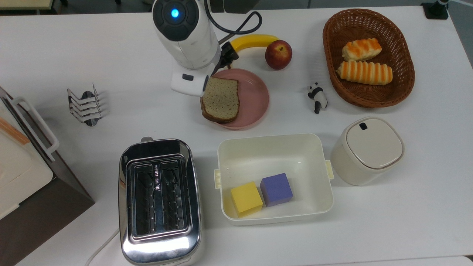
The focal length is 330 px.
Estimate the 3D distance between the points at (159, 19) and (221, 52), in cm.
25.5
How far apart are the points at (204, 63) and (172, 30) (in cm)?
12.3
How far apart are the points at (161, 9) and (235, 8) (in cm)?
13.2
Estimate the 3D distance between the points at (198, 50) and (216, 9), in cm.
8.5
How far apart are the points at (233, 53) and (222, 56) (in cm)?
2.7
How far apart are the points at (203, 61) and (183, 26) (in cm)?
11.6
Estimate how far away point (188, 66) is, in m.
0.598
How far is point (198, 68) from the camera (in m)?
0.612
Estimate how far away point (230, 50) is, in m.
0.718
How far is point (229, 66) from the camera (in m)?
0.802
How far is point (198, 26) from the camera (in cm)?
48.3
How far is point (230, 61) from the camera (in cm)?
77.1
